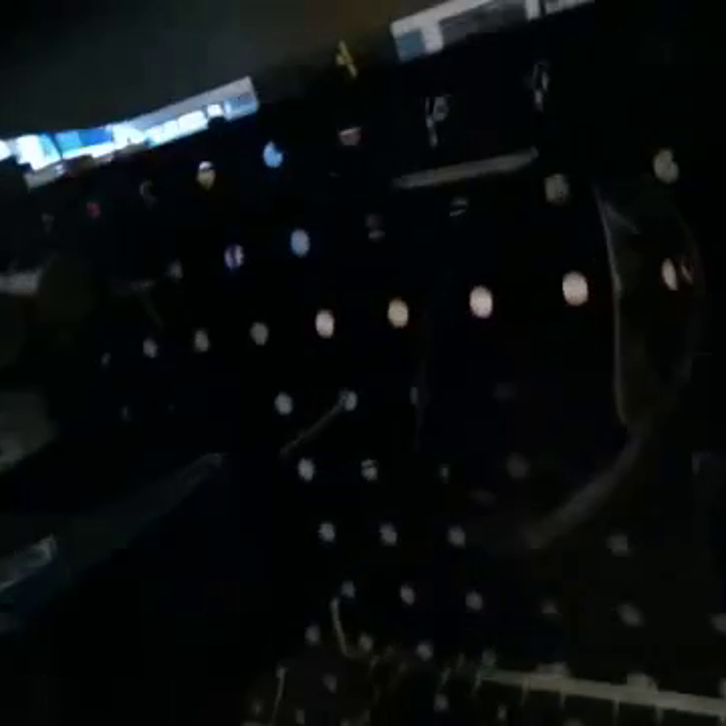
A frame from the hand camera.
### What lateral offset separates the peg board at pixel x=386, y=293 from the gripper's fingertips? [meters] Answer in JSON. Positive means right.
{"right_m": -0.017}

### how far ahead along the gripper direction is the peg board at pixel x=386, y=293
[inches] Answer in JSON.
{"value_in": 5.2}

